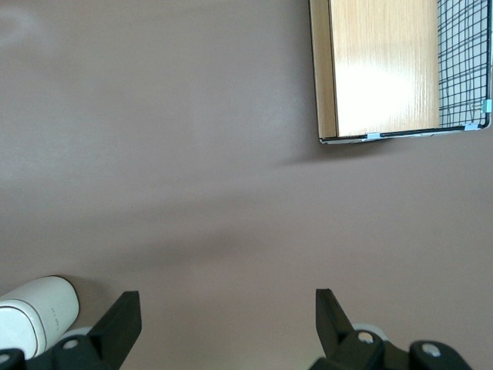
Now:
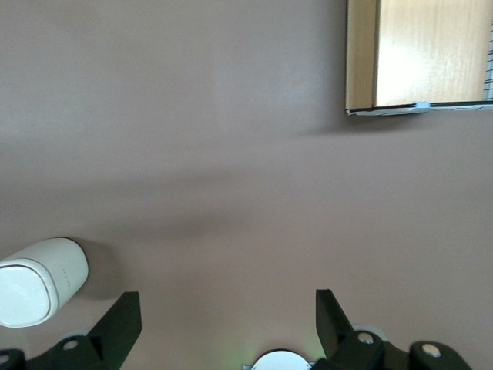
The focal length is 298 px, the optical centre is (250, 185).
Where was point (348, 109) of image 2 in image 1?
[321, 139]
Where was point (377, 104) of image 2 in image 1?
[339, 134]
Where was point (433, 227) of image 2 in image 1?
[417, 247]
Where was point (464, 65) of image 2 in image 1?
[417, 94]
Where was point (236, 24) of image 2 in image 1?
[210, 66]
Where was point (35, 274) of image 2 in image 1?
[23, 314]
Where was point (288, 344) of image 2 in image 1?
out of view
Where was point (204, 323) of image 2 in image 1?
[195, 357]
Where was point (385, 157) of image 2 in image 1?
[362, 181]
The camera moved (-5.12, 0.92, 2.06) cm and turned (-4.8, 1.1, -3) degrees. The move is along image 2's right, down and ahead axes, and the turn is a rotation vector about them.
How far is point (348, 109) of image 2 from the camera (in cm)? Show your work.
Same point in image 1: (321, 139)
Lens distortion: small
Without the rotation = (321, 139) rotated by (4.8, -1.1, 3) degrees = (319, 117)
Shift in x = 319 − 348 = -29 px
Pixels from centre = 319 − 250 = 69 px
Depth = (focal length × move right − pixels from centre × move ahead) / shift = (298 × (-5.12) − 69 × 2.06) / (-29) = (-1525.76 − 142.14) / (-29) = -1667.9 / (-29) = 57.5 cm
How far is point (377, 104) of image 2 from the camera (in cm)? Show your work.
Same point in image 1: (339, 134)
Lens distortion: small
Without the rotation = (339, 134) rotated by (4.8, -1.1, 3) degrees = (338, 113)
Shift in x = 338 − 377 = -39 px
Pixels from centre = 338 − 250 = 88 px
Depth = (focal length × move right − pixels from centre × move ahead) / shift = (298 × (-5.12) − 88 × 2.06) / (-39) = (-1525.76 − 181.28) / (-39) = -1707.04 / (-39) = 43.8 cm
